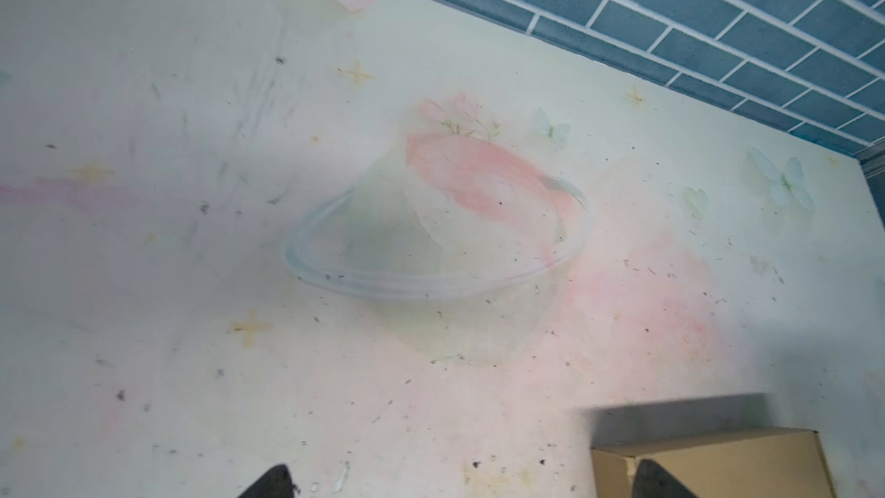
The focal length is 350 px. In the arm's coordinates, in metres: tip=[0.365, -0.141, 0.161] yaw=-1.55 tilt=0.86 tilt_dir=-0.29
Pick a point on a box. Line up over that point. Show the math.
Box: pixel (755, 475)
Spot straight below the gripper: (379, 438)
Error right in the image ≈ 0.281 m
Error up in the image ≈ -0.031 m
Image right, in the arm's axes = (cos(yaw), sin(yaw)) = (cos(-1.55), sin(-1.55)) = (0.021, -1.000)
Image up, in the arm's axes = (-sin(yaw), cos(yaw)) = (1.000, 0.021)
Move = error right · image right + error up · image up = 0.281 · (0.021, -1.000) + (-0.031) · (1.000, 0.021) = (-0.025, -0.282) m
New position = tip + move = (0.365, -0.141) + (-0.025, -0.282) = (0.340, -0.423) m
Distance to move = √((-0.025)² + (-0.282)²) = 0.283 m
Lined up before the move (within 0.02 m)? 0.283 ≥ 0.02, so no
